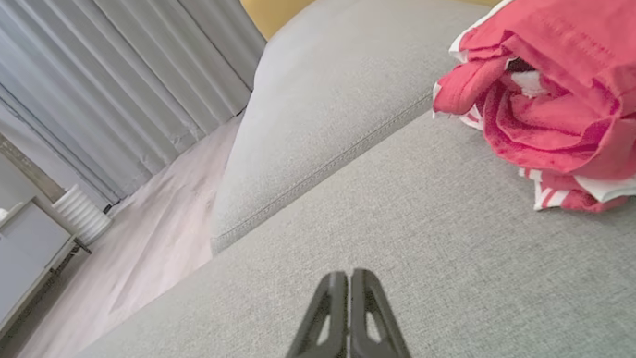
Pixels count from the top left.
- nearer item, the spot at <76, 51> vs the spot at <500, 215>: The spot at <500, 215>.
- closer to viewer the spot at <635, 258> vs the spot at <67, 124>: The spot at <635, 258>.
- further back: the spot at <40, 160> or the spot at <324, 146>: The spot at <40, 160>.
- the spot at <68, 336> depth value: 1.89 m.
